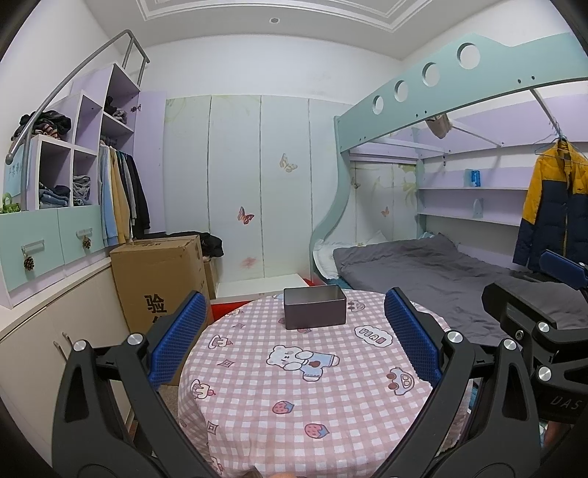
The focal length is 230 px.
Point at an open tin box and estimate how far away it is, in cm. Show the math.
Pixel: (314, 307)
Endpoints: (283, 309), (346, 304)
Size in the image = √((346 - 283)² + (309 - 304)²) = 63 px
Real size ≈ 14.0 cm
Distance from the camera = focal length · real size / size in the image = 230 · 14.0 / 63 = 51.1 cm
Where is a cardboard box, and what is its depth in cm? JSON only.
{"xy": [158, 272], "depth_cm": 87.8}
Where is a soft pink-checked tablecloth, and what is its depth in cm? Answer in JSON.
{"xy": [294, 382], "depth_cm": 30.8}
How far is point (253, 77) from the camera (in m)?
1.553
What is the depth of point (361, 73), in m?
1.786
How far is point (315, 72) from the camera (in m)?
1.677
